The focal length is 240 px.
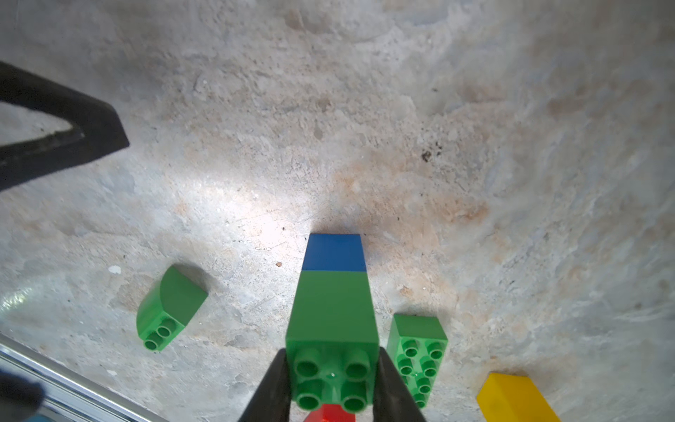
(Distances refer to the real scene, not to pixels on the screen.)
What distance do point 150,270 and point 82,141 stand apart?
0.094m

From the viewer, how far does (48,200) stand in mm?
149

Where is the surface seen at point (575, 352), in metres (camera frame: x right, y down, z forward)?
(0.187, 0.089, 0.177)

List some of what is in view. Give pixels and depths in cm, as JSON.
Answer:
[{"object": "blue brick", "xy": [334, 251], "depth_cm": 12.8}, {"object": "small green brick", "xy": [332, 317], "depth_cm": 8.8}]

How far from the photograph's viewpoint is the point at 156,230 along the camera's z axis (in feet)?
0.504

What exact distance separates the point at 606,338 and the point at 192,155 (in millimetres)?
303

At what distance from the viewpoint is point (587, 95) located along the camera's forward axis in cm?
11.5

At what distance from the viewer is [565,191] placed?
0.435 ft

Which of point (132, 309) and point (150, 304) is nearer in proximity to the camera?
point (150, 304)

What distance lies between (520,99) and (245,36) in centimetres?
13.7

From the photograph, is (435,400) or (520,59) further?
(435,400)

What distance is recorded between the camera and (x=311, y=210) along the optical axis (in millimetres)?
144

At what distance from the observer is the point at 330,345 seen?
3.11 inches

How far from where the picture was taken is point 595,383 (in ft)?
0.619

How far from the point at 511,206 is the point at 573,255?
55mm

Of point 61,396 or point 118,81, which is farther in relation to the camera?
point 61,396

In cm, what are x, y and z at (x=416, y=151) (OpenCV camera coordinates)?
(4.8, -3.7, 12.8)

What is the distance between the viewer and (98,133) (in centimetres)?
9.8
